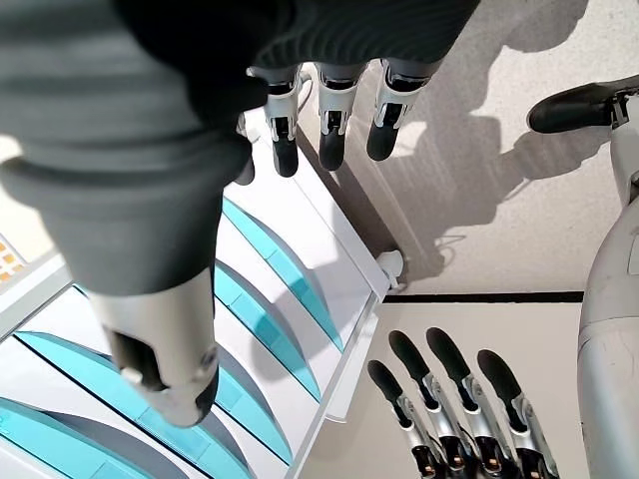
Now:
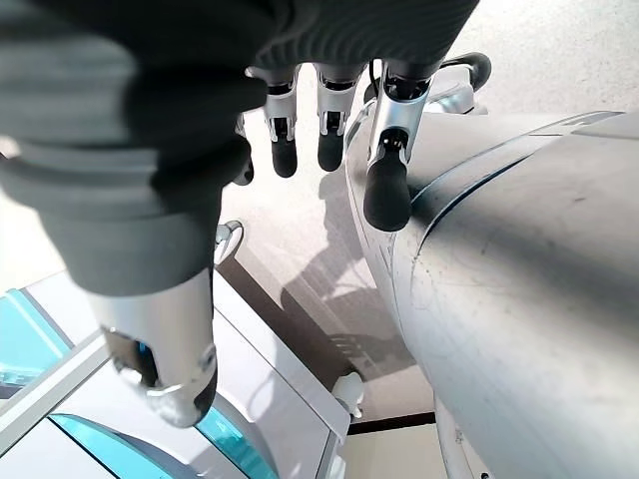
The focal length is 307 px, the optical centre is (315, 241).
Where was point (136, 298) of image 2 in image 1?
on the gripper
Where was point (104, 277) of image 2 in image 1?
on the gripper
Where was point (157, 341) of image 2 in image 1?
on the gripper
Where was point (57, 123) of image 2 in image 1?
on the gripper
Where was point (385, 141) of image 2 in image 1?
moved
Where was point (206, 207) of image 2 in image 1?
on the gripper
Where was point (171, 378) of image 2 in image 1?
on the gripper
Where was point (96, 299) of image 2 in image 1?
on the gripper
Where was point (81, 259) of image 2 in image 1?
on the gripper
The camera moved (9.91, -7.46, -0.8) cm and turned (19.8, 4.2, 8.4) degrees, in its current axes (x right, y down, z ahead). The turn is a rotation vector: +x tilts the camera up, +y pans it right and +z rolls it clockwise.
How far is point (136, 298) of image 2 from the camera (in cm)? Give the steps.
Match in image 1: it moves with the camera, so can't triangulate
Depth by eye ≈ 5.8 cm
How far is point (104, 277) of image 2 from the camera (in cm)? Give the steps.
Match in image 1: it moves with the camera, so can't triangulate
Depth by eye ≈ 5.5 cm
